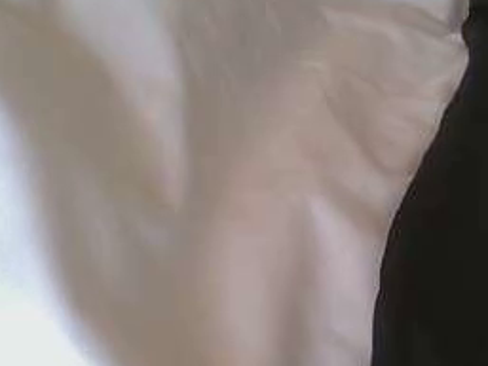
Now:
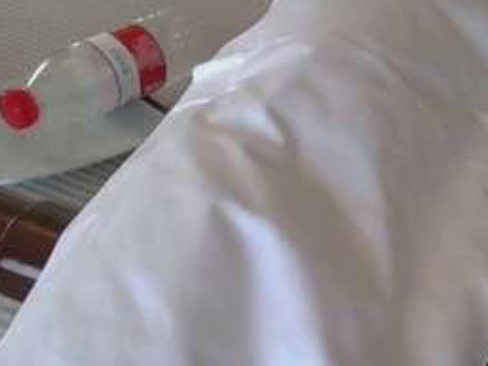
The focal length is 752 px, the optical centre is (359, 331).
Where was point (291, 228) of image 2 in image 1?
[22, 92]
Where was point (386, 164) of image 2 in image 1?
[188, 34]
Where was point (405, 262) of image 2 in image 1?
[206, 166]
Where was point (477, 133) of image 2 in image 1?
[319, 28]
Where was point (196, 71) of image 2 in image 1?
out of view
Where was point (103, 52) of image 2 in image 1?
out of view
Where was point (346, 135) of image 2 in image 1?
out of view
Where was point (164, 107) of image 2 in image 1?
out of view
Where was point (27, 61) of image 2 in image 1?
out of view
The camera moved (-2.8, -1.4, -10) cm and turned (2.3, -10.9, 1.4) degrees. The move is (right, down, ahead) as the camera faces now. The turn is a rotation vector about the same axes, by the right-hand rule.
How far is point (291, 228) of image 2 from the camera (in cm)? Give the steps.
Match in image 1: (22, 92)
Lens distortion: small
Without the rotation = (22, 92) rotated by (-2.3, 10.9, -1.4) degrees = (180, 145)
Parallax in x = 180 - 291 = -111 px
Pixels from centre = 180 - 359 = -179 px
Depth = (focal length * move right - pixels from centre * move ahead) / parallax = (752 * (-2.8) - (-179) * (-10)) / (-111) = (-2105.6 - 1790) / (-111) = -3895.6 / (-111) = 35.1 cm
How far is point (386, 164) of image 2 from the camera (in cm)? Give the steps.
Match in image 1: (188, 34)
Lens distortion: small
Without the rotation = (188, 34) rotated by (-2.3, 10.9, -1.4) degrees = (329, 78)
Parallax in y = 78 - 164 = -86 px
Pixels from centre = 78 - 331 = -253 px
Depth = (focal length * move down - pixels from centre * move ahead) / parallax = (752 * (-1.4) - (-253) * (-10)) / (-86) = (-1052.8 - 2530) / (-86) = -3582.8 / (-86) = 41.7 cm
